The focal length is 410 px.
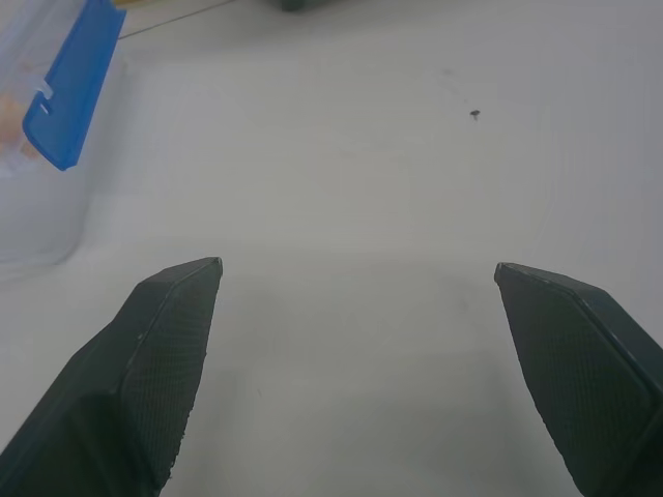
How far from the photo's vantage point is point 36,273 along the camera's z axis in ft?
0.512

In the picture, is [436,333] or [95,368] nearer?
[95,368]

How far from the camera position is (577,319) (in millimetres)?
70

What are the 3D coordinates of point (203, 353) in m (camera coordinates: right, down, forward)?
(-0.028, 0.023, 0.089)

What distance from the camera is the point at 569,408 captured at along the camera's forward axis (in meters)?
0.072

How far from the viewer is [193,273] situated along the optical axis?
3.24 inches

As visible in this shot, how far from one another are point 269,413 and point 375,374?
1.18 inches

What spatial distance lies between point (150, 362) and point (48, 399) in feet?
0.045

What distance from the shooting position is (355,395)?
0.109 meters

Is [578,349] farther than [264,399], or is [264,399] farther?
[264,399]

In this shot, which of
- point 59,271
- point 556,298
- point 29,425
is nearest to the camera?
point 29,425

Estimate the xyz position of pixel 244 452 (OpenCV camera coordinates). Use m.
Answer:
(-0.021, 0.050, 0.100)

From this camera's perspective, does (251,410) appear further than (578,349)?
Yes

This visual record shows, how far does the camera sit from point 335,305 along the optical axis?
0.411ft

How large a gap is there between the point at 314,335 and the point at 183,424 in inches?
1.98

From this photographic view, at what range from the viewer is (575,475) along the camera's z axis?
69 millimetres

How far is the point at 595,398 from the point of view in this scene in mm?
65

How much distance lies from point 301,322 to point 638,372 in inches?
3.29

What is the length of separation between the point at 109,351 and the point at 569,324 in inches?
3.00

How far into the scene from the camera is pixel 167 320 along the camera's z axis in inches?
2.73

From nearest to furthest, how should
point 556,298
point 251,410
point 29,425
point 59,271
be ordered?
point 29,425, point 556,298, point 251,410, point 59,271

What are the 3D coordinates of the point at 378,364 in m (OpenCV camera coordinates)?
(0.013, 0.032, 0.113)
